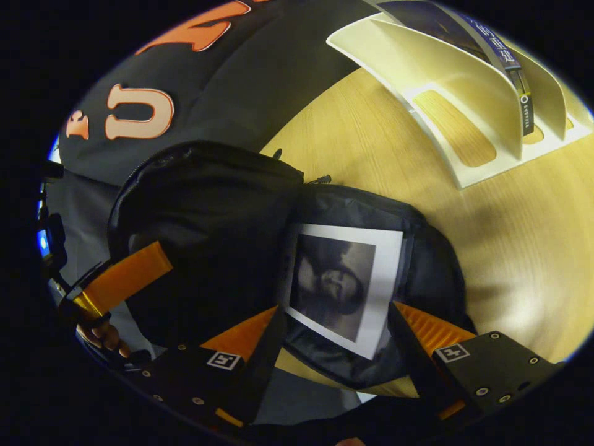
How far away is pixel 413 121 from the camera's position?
0.225m

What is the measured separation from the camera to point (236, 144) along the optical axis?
2.145 feet

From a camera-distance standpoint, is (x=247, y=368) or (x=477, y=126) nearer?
(x=247, y=368)

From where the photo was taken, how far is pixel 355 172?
0.304 meters

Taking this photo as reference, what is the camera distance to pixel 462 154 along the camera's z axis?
158 millimetres

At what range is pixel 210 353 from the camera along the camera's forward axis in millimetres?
72

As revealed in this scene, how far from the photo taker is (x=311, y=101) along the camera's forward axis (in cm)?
50.9

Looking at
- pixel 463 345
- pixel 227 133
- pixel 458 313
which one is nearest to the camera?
pixel 463 345

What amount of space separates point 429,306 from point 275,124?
0.681 metres

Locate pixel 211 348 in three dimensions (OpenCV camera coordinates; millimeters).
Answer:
(-51, 75, 80)

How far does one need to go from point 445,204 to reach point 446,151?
7.9 centimetres

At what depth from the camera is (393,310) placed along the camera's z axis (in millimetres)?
123

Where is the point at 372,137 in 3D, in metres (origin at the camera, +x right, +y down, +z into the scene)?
(0.121, -0.165, 0.288)

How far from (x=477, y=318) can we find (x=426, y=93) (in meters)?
0.363

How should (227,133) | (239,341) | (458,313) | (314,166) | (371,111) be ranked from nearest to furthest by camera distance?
(239,341) < (458,313) < (371,111) < (314,166) < (227,133)

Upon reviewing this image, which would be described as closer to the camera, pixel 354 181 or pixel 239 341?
pixel 239 341

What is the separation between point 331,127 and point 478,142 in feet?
1.029

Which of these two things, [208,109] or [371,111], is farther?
[208,109]

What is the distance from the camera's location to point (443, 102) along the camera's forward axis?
175mm

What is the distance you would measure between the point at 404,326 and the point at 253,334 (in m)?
0.096

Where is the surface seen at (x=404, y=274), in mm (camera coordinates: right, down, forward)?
(106, 58, 170)

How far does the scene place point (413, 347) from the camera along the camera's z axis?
7.2cm

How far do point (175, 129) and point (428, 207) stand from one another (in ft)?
2.352
